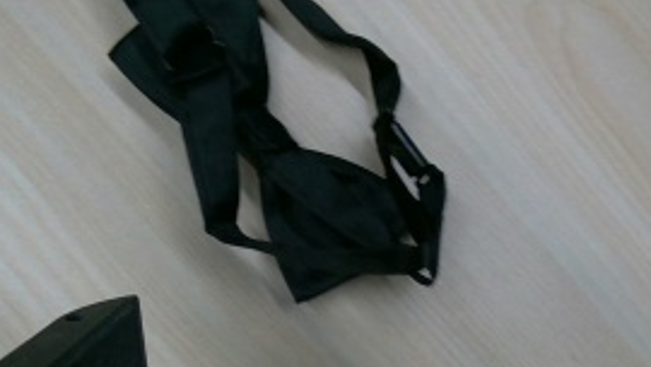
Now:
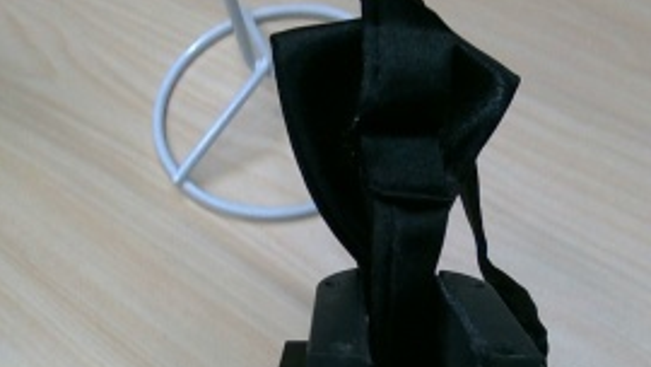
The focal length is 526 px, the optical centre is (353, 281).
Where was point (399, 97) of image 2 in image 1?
moved
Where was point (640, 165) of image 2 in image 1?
out of view
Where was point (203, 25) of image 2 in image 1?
out of view
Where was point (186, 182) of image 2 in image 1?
out of view
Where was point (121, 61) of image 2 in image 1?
out of view
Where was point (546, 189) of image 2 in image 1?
out of view
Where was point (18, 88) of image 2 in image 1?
out of view
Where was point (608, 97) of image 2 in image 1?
out of view
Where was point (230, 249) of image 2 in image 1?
out of view
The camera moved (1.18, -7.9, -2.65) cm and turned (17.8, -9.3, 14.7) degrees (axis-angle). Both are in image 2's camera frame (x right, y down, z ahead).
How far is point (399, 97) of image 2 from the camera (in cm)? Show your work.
In image 1: it moved, so can't triangulate
Depth by eye ≈ 8.0 cm
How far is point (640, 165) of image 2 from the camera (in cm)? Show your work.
In image 1: out of view, so can't triangulate
Depth by eye ≈ 25.0 cm
